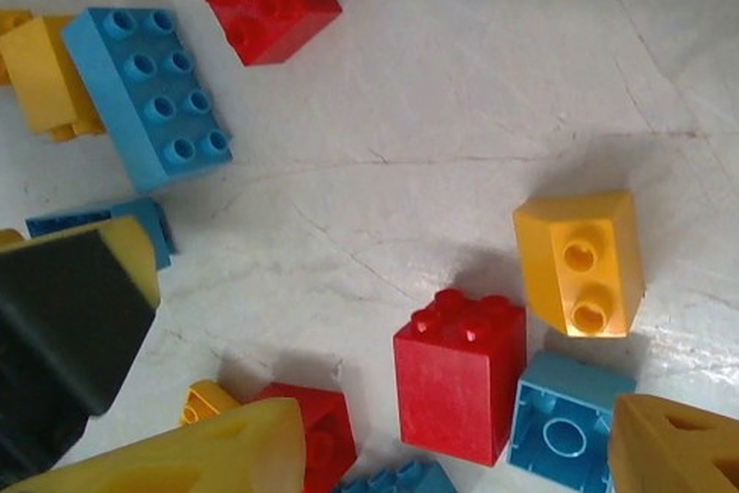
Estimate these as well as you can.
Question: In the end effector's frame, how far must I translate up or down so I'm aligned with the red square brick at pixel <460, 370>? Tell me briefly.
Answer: Move 5 cm down.

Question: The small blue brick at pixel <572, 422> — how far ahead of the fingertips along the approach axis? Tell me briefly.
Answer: The small blue brick at pixel <572, 422>: 6 cm.

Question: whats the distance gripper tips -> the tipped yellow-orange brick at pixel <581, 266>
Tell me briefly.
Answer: Distance is 7 cm.

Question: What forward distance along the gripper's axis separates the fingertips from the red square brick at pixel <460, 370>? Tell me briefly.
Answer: The red square brick at pixel <460, 370> is 6 cm ahead.

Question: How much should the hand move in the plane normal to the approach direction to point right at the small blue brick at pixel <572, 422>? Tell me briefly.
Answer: Go 3 cm to the right and 6 cm down.

